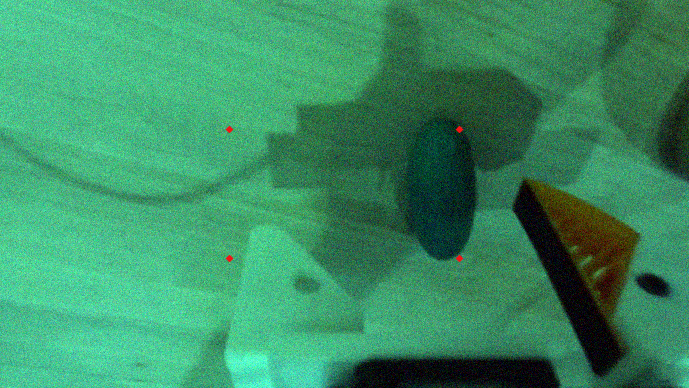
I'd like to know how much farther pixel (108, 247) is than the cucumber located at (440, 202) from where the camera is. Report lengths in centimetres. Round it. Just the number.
4
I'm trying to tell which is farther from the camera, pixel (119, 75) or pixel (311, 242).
pixel (311, 242)
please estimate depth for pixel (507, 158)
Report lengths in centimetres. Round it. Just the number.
21
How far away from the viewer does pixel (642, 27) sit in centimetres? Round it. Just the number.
18
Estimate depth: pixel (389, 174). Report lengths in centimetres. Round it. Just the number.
21
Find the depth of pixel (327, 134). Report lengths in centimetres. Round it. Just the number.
20
